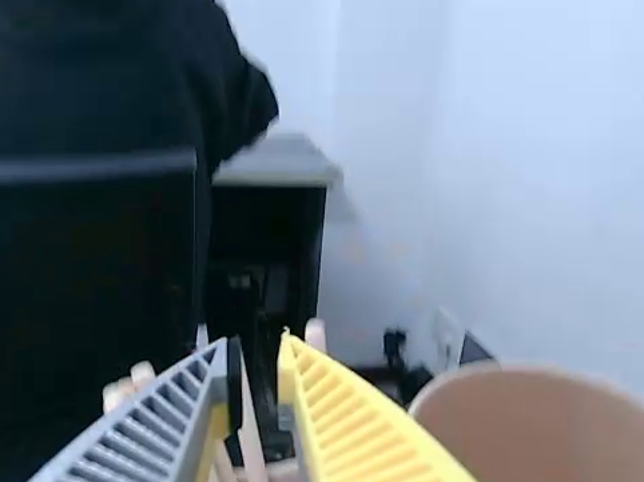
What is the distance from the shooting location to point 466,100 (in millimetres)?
1047

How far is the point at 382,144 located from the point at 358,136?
51 mm

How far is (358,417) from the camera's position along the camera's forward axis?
10.2cm

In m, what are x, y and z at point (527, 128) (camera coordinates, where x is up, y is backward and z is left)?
(0.161, -0.906, -0.293)

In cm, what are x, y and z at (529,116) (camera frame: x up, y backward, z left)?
(17.6, -89.8, -29.4)

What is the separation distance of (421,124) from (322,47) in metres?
0.243

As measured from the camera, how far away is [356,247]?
130.1 cm

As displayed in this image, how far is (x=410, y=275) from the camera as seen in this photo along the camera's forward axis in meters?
1.296

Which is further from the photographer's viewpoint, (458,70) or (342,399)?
(458,70)

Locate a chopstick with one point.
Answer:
(250, 445)

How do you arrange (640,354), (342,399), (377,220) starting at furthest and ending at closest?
(377,220) → (640,354) → (342,399)

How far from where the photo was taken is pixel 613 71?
750 mm

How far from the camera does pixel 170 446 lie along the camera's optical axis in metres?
0.094

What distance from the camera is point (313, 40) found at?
1171 mm

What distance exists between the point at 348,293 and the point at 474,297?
1.130 ft

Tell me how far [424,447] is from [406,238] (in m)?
1.201

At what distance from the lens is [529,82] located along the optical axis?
89.6 cm

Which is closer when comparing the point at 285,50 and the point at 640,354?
the point at 640,354
